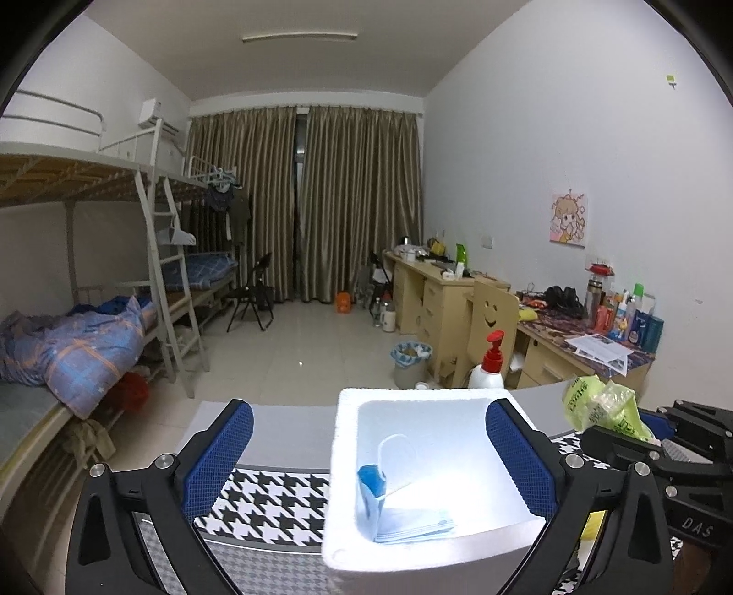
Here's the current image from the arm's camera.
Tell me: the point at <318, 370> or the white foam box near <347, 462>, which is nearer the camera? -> The white foam box near <347, 462> is in front.
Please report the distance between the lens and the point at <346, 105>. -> I'd estimate 3.07m.
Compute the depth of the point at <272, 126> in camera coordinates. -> Approximately 2.98m.
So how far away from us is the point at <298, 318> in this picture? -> Roughly 3.20m from the viewpoint.
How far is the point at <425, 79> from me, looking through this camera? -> Approximately 2.61m.
